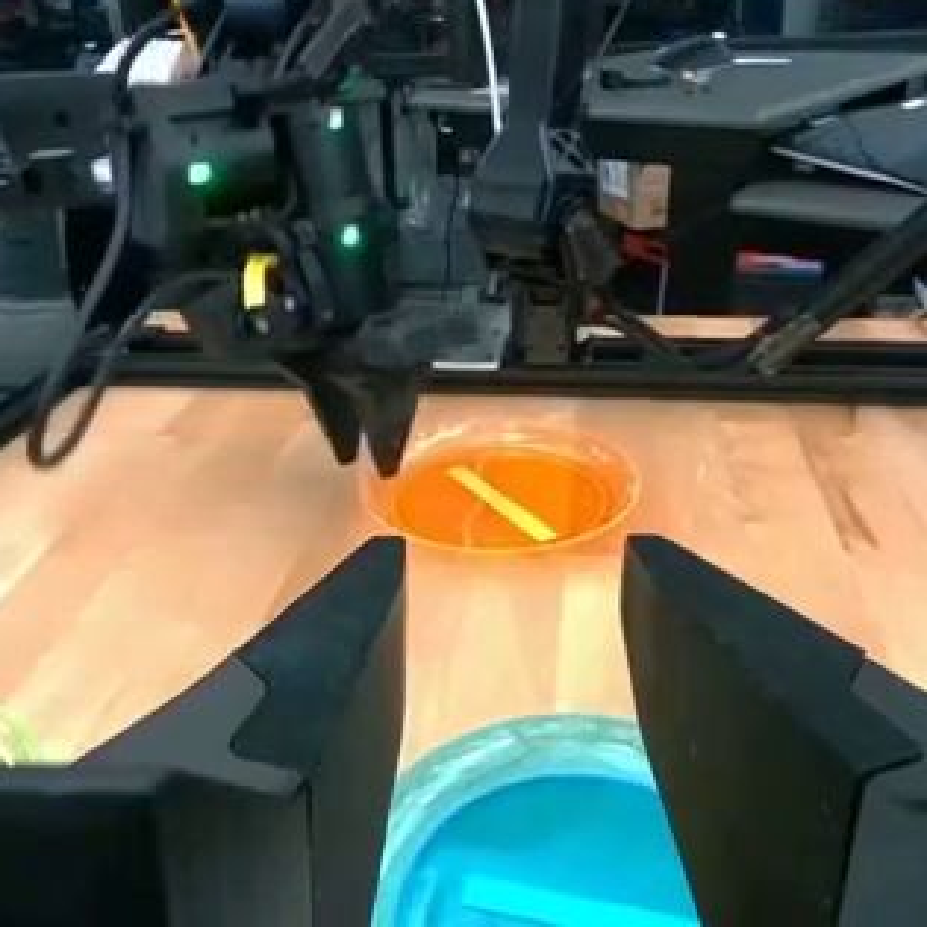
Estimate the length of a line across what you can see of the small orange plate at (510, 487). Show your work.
Physical size ≈ 15.9 cm
Edges: (366, 489), (637, 489)
Size in the image = 637 - 366 = 271 px
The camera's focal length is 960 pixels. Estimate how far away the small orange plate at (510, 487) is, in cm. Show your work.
Distance from the camera = focal length * physical size / size in the image = 960 * 15.9 / 271 = 56.3 cm
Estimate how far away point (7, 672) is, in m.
0.433
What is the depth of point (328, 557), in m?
0.509
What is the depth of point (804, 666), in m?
0.073
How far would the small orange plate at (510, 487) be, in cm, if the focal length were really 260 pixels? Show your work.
Distance from the camera = focal length * physical size / size in the image = 260 * 15.9 / 271 = 15.3 cm
